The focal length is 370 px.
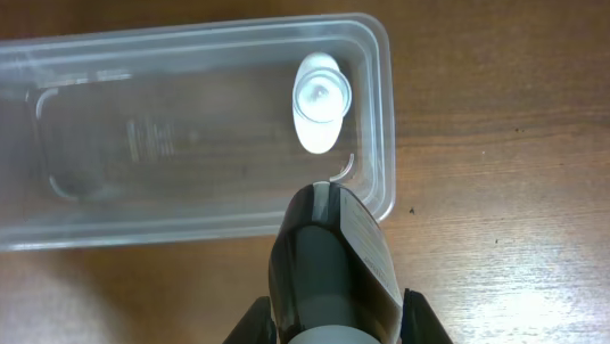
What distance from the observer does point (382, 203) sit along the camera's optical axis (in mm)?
340

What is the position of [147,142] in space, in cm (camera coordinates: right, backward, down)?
(-14.4, -34.4, -2.6)

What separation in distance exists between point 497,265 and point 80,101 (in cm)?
41.8

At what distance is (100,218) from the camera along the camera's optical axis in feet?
1.172

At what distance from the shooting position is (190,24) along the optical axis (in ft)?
1.073

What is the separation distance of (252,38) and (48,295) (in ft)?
1.058

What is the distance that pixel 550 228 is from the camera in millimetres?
335

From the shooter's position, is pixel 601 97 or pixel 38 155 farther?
pixel 38 155

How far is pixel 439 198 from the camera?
13.26 inches

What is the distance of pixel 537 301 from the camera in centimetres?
34.6

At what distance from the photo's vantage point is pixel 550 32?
1.020 feet

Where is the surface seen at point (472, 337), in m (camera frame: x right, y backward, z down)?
(0.167, -0.355, 0.165)

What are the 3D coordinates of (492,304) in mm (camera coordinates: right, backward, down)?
(183, -349, 130)

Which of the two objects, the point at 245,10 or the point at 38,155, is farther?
the point at 38,155

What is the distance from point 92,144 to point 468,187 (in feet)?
1.144

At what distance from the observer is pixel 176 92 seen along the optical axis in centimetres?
33.6

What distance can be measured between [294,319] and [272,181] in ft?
0.859

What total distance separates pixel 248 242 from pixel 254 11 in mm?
207

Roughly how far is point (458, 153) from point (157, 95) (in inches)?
10.86

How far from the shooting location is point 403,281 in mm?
351
